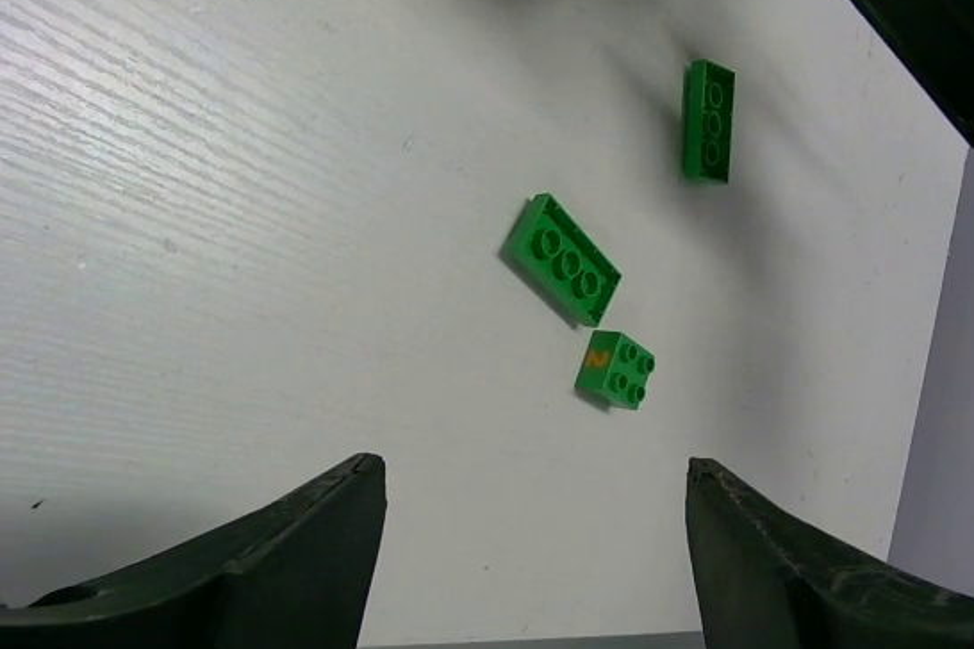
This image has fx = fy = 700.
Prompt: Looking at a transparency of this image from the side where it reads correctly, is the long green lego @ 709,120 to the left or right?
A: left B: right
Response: B

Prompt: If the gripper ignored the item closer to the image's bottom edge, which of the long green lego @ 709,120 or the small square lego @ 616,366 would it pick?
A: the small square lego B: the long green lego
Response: B

